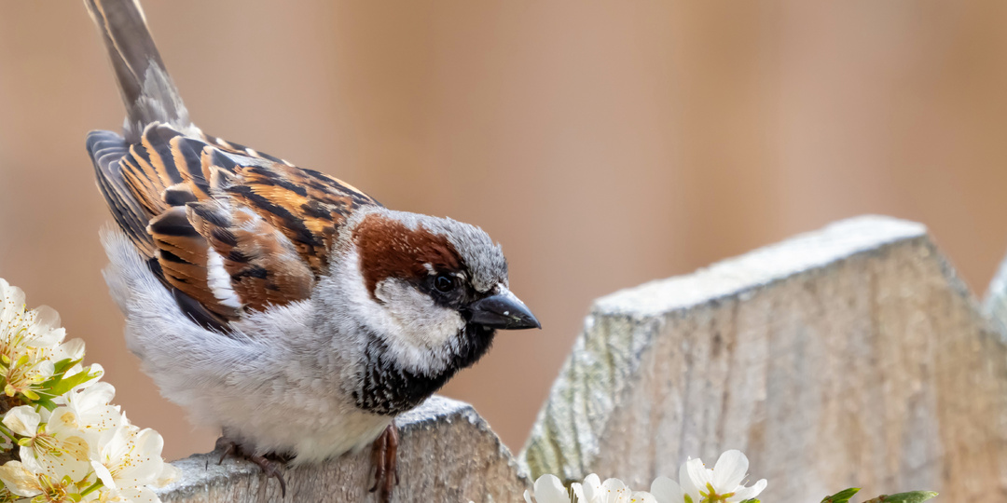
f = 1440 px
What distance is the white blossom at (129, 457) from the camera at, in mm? I'd estimate 232 mm.
